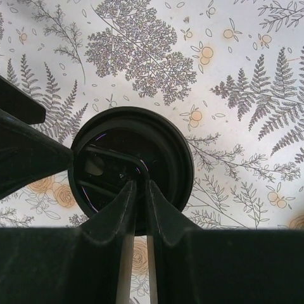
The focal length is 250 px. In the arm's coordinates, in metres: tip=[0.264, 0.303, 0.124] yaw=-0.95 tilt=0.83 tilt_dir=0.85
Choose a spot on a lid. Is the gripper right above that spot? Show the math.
Lid: pixel (130, 168)
Spot straight below the gripper: (142, 185)
Gap right in the picture ≈ -0.009 m
Gap up in the picture ≈ 0.010 m
Picture right, in the arm's axes = (cos(yaw), sin(yaw)) = (cos(-0.95), sin(-0.95)) = (0.582, -0.813)
Picture up, in the arm's axes = (-sin(yaw), cos(yaw)) = (0.813, 0.582)
Move = gap right × picture right + gap up × picture up = -0.009 × (0.582, -0.813) + 0.010 × (0.813, 0.582) = (0.003, 0.013) m
New position = tip + move = (0.264, 0.303) + (0.003, 0.013) = (0.267, 0.316) m
Distance to move = √(0.003² + 0.013²) = 0.013 m
Lined up (within 0.02 m)? 0.013 < 0.02, so yes
